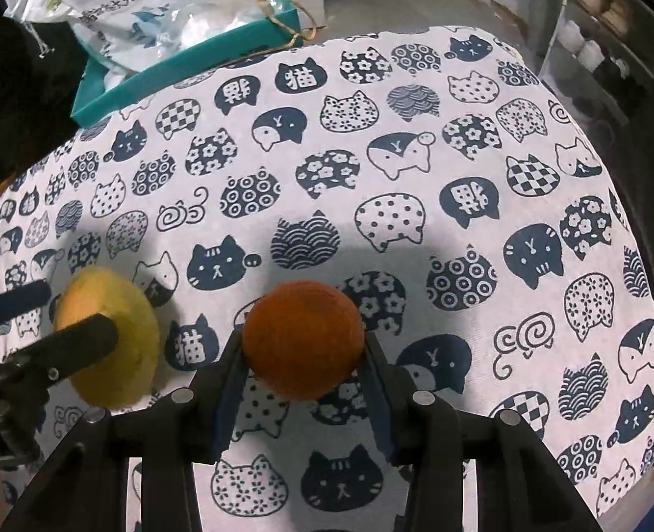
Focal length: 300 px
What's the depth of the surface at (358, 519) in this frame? around 0.11 meters
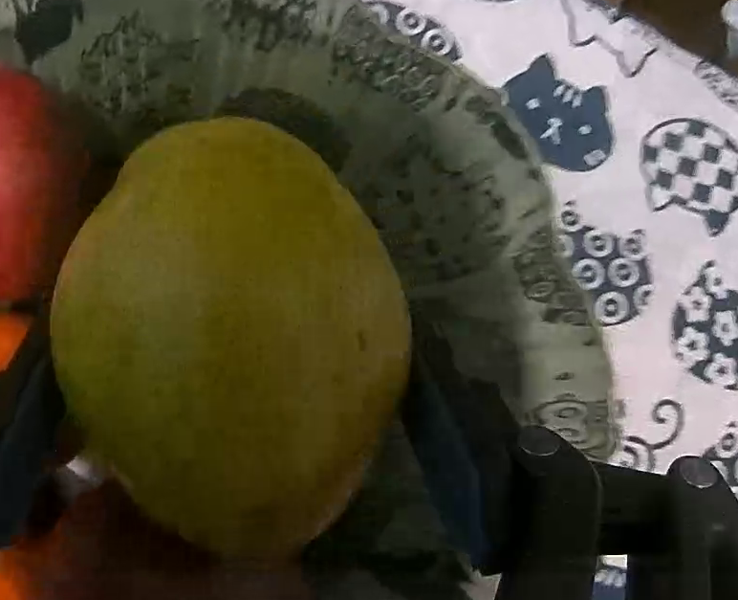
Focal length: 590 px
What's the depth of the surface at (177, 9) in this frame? around 0.16 meters
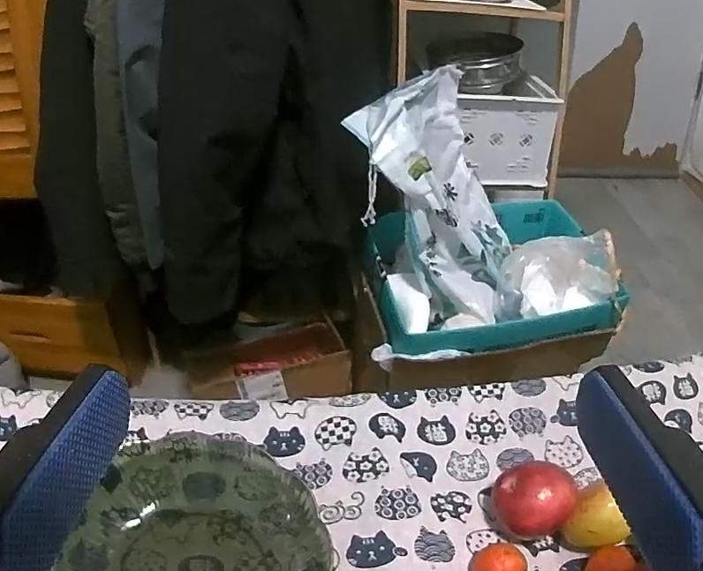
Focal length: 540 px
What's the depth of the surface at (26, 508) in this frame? around 0.07 meters
